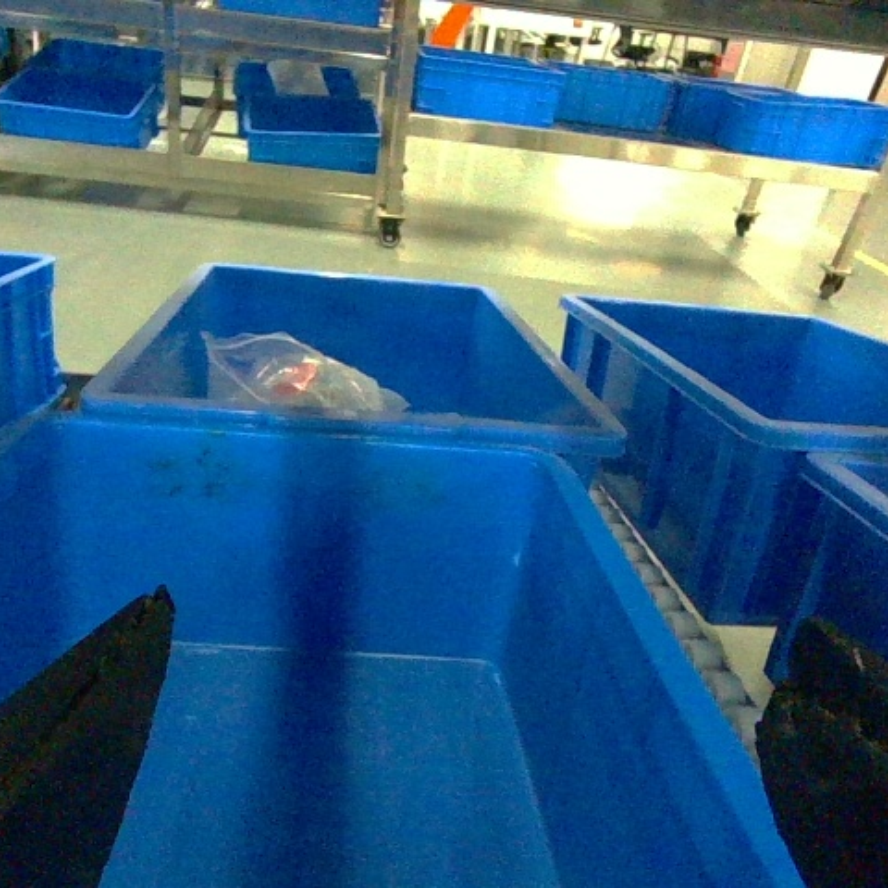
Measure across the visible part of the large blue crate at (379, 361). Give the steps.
True size ≈ 35.5 cm
Endpoints: (141, 329), (585, 390)
Size in the image = sqrt((585 - 141)^2 + (390 - 329)^2) = 448 px
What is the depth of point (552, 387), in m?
0.60
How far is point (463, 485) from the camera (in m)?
0.45
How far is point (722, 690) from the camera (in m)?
0.52
